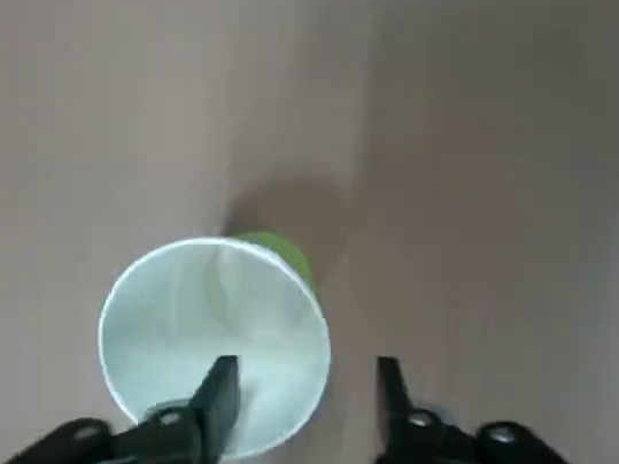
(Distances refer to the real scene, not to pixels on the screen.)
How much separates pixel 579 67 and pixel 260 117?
15.7 centimetres

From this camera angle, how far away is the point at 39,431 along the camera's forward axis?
251mm

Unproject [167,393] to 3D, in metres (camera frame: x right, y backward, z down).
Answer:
(-0.051, -0.163, 0.058)

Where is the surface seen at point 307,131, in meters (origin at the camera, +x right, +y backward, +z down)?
(-0.001, -0.219, -0.049)

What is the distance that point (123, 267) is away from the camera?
235mm

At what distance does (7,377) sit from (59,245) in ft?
0.263

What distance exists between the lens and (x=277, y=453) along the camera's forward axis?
24.4cm

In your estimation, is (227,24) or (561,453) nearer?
(227,24)

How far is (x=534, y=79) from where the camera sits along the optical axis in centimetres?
20.9

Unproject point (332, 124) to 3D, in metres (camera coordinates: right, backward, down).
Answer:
(0.011, -0.218, -0.053)

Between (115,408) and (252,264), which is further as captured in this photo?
(115,408)

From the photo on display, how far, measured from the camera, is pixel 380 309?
0.230m

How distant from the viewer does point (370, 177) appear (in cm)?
22.1

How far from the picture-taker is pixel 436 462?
0.280 ft

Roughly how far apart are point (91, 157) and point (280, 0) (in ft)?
0.398

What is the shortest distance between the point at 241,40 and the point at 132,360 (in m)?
0.151

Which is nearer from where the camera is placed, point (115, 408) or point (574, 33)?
point (574, 33)

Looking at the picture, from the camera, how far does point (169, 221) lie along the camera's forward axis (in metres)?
0.230

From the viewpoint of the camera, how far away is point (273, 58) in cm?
21.6

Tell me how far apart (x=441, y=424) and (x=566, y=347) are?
0.162 m

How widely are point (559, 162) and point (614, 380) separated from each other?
12.1 cm
